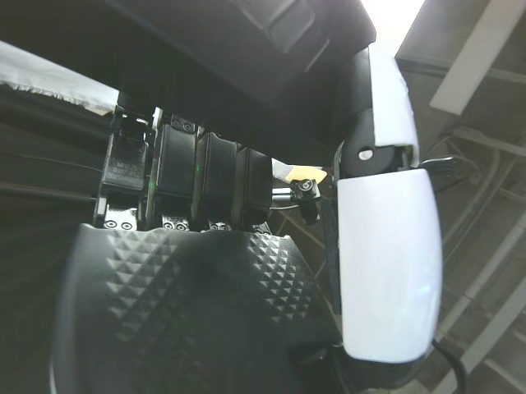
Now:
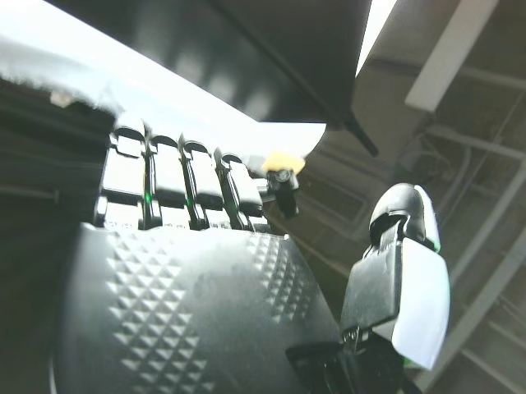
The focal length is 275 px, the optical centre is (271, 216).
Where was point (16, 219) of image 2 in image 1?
[67, 219]
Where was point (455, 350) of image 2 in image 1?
[479, 360]
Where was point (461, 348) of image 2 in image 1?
[484, 357]
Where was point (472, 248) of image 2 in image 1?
[499, 255]
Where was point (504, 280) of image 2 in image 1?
out of view
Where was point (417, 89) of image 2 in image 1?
[443, 91]
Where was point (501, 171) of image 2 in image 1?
out of view
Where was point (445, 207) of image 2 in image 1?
[472, 211]
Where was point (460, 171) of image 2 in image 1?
[488, 175]
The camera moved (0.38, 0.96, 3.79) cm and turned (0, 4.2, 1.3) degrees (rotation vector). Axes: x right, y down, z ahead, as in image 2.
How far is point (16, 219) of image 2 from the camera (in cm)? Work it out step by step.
In image 1: (67, 219)
Lens distortion: too large to triangulate
Estimated depth ≈ 44.4 cm
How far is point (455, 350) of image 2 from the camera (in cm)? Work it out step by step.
In image 1: (479, 360)
Lens distortion: too large to triangulate
Estimated depth ≈ 218.1 cm
